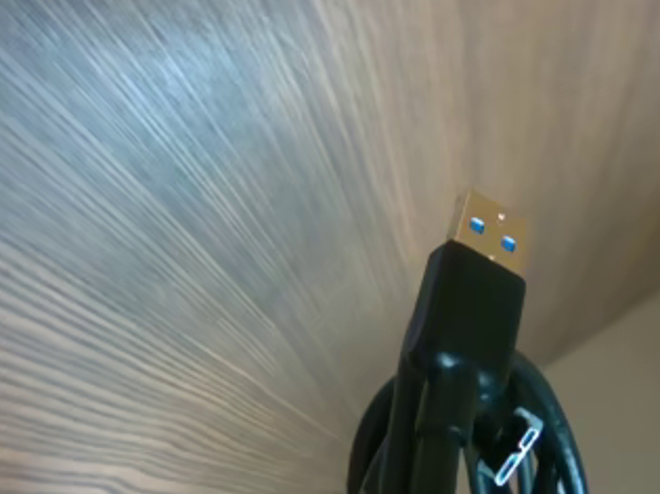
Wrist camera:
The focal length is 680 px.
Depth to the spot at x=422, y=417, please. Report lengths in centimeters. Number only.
9.5

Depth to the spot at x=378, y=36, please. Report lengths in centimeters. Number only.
22.5

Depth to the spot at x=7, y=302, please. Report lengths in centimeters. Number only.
24.6

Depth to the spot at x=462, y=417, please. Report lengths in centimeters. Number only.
9.6

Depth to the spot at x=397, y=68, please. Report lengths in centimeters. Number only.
24.1

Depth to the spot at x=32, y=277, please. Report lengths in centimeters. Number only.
24.2

